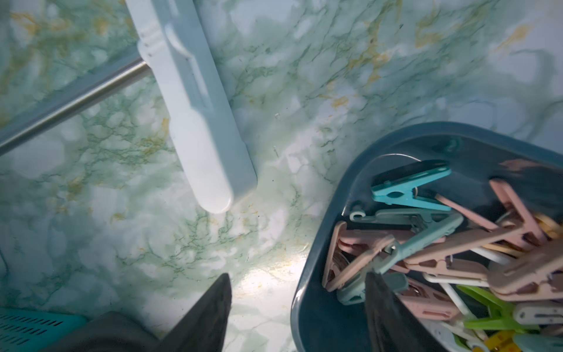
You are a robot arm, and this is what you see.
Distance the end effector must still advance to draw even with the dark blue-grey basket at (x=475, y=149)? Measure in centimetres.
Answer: The forward distance from the fingertips along the approach axis to the dark blue-grey basket at (x=475, y=149) is 4.7 cm.
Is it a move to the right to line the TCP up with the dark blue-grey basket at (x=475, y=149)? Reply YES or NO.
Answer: YES
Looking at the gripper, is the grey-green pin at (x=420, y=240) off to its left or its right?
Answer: With respect to the fingers, the grey-green pin at (x=420, y=240) is located on the right.
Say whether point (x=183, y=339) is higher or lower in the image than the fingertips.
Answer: In the image, point (x=183, y=339) appears lower than the fingertips.
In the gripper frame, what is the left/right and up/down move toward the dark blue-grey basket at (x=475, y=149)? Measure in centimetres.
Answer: In the gripper frame, pointing the fingers straight at the dark blue-grey basket at (x=475, y=149) calls for a shift of 10.6 cm to the right and 4.8 cm up.
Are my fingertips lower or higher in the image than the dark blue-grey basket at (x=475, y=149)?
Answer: In the image, the fingertips appear lower than the dark blue-grey basket at (x=475, y=149).
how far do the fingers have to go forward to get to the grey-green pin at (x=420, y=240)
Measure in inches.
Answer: The grey-green pin at (x=420, y=240) lies ahead of the gripper tips, along the gripper axis, by 1.5 in.
